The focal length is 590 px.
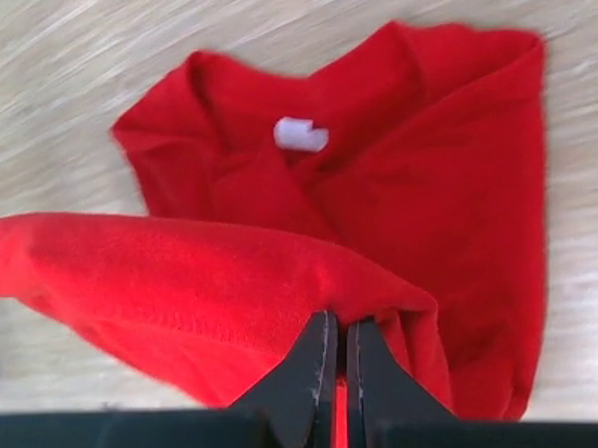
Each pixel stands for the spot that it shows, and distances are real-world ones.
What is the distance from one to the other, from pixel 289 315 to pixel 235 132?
0.19m

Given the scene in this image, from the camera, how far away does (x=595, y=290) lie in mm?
239

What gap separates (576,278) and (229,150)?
191 mm

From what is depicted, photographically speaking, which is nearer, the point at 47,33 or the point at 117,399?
the point at 47,33

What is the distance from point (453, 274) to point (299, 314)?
137 millimetres

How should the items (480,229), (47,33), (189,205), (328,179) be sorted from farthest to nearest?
(47,33), (189,205), (328,179), (480,229)

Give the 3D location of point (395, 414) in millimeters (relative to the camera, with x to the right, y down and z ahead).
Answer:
(14, 27, 82)

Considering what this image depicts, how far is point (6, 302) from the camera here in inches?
21.22

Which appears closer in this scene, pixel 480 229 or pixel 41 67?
pixel 480 229

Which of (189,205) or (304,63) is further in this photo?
(189,205)

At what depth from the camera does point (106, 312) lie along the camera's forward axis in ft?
0.60

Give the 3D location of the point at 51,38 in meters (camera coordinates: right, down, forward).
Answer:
(-0.167, -0.126, 0.422)

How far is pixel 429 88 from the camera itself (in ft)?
0.83

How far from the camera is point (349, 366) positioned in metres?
0.11

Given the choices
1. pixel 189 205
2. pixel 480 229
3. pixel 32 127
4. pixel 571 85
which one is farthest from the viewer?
pixel 32 127

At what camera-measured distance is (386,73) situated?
0.26 meters

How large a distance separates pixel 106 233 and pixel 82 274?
0.01m

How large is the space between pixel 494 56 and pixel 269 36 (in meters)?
0.12

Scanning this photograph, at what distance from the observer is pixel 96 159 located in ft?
1.38

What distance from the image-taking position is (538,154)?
23.7cm

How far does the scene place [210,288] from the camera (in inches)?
6.49

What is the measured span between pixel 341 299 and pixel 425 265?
0.457ft

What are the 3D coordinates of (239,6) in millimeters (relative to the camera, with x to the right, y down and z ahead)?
(-31, -115, 322)
